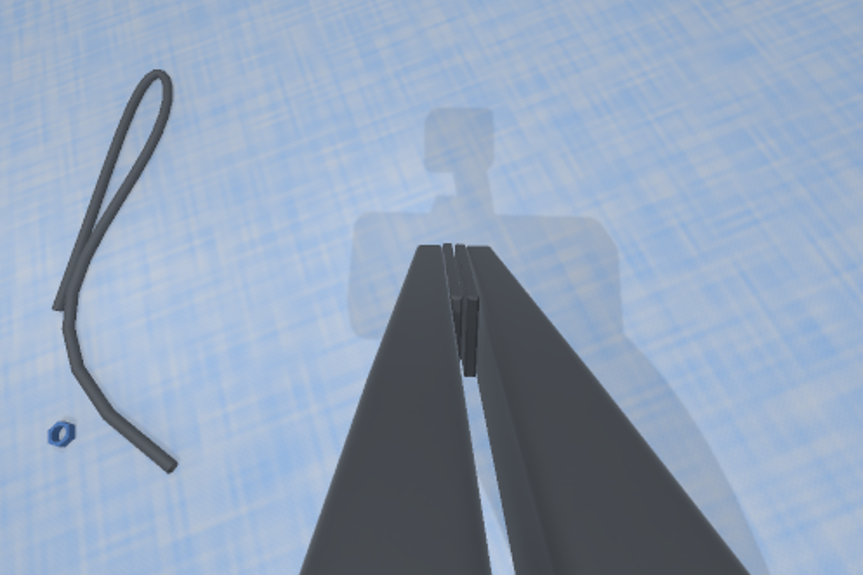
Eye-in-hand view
How much further along its pointing direction must the tool tip go to reach the level of the nut?
Answer:
~3 inches
What is the separation between the fingertips and the point at (575, 207)?
Answer:
~6 inches
Is the nut to the gripper's left or to its right?
Answer:
Left
Up or down, going by the wrist camera, to point the end effector at the nut?
Answer:
Down
